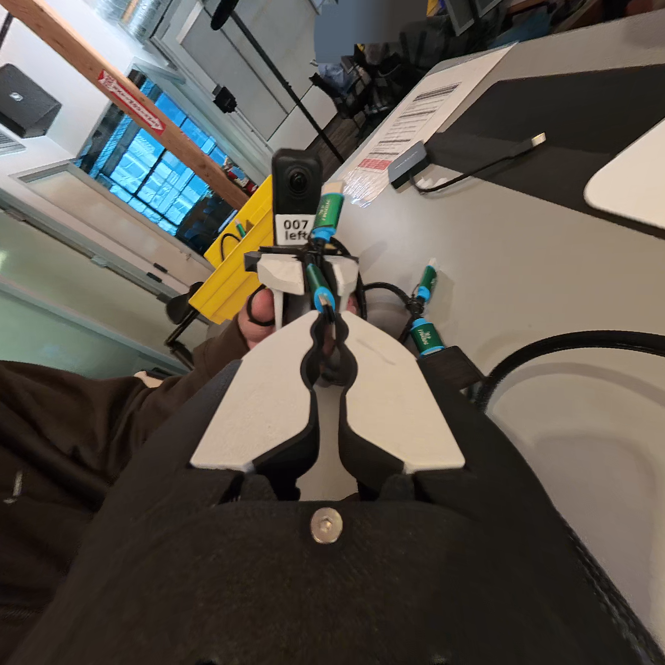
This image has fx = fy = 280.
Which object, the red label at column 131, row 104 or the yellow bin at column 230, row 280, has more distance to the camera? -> red label
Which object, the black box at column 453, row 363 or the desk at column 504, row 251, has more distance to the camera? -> desk
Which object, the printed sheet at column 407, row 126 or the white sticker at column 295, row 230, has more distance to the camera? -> printed sheet
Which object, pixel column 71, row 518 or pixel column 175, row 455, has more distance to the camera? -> pixel column 71, row 518
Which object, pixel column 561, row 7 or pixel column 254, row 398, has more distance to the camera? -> pixel column 561, row 7
